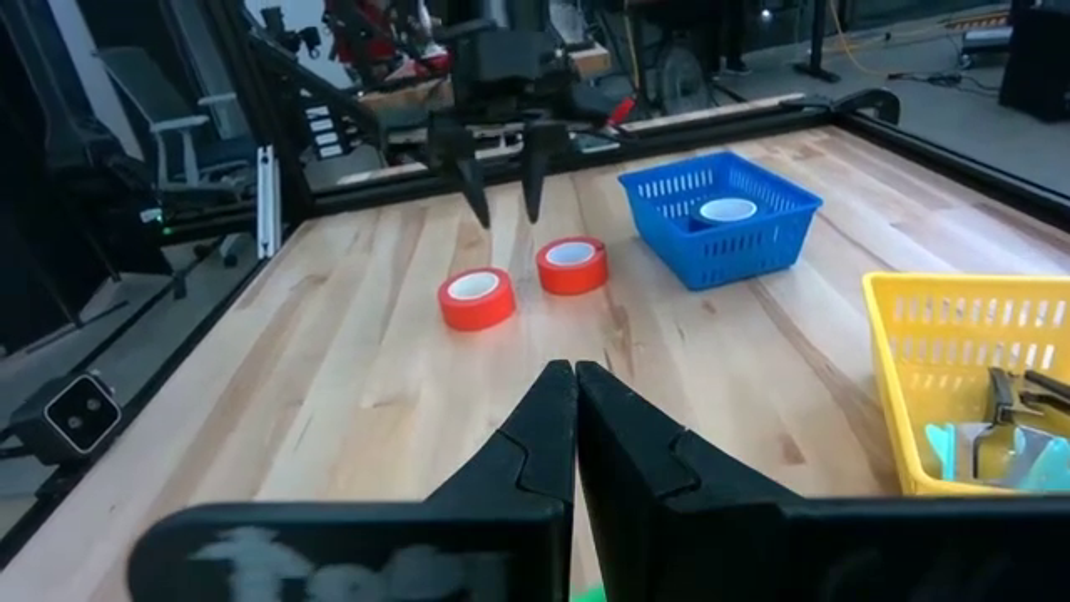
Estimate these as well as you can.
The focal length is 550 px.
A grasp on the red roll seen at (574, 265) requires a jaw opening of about 56 millimeters.
